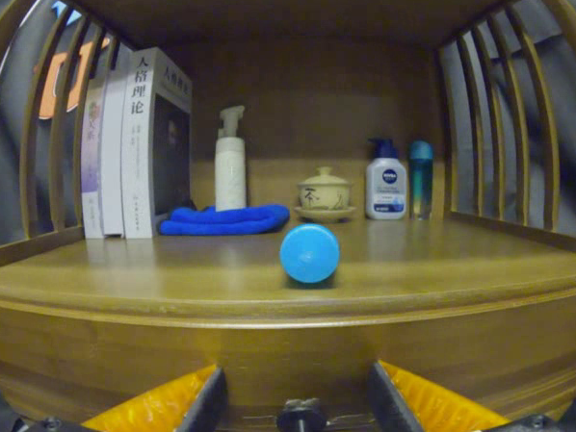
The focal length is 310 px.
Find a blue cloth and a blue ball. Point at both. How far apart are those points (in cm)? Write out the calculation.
Blue cloth: pixel (253, 220), depth ≈ 33.7 cm
Blue ball: pixel (309, 244), depth ≈ 16.2 cm
Offset in the image plane ≈ 6.4 cm
Depth offset = 33.7 - 16.2 = 17.5 cm
Total distance = sqrt(offset in the image plane^2 + depth offset^2) = sqrt(6.4^2 + 17.5^2) = 18.6 cm
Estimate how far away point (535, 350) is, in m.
0.143
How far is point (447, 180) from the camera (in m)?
0.471
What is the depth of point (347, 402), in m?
0.143
